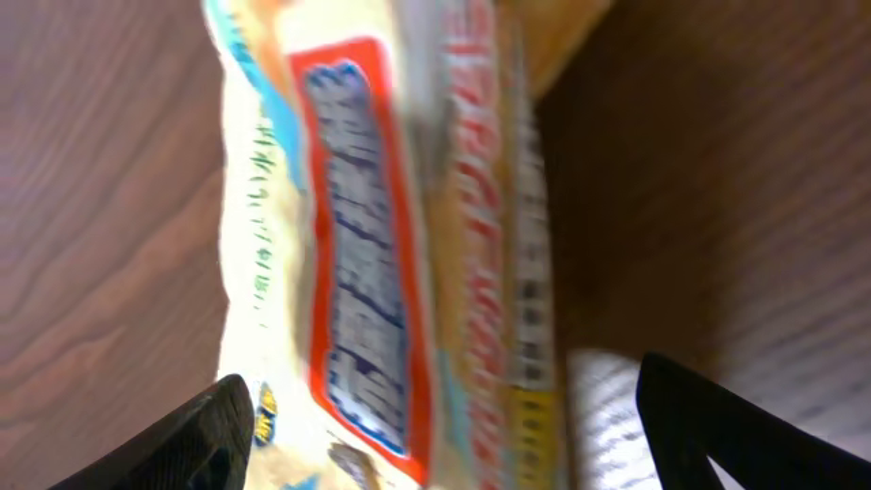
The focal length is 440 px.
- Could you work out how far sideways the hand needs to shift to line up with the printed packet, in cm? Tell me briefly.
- Approximately 0.8 cm left.
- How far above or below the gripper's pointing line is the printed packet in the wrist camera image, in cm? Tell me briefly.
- Approximately 1.8 cm up.
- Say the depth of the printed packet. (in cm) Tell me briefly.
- 8.6 cm or so.
